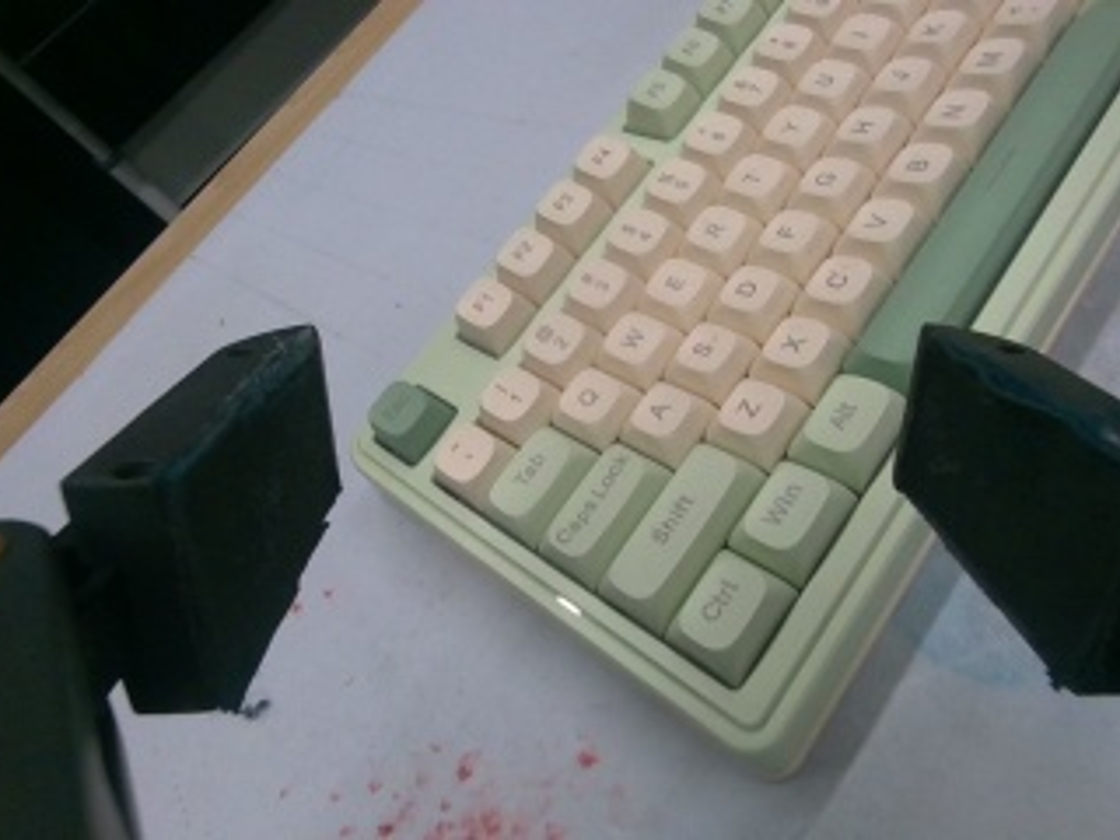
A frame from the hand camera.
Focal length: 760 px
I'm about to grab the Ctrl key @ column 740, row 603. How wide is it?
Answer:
1.7 centimeters.
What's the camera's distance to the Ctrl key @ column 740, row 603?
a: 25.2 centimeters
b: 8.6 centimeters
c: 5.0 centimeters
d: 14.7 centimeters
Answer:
d: 14.7 centimeters
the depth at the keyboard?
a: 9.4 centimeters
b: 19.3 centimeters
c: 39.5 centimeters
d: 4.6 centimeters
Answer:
b: 19.3 centimeters
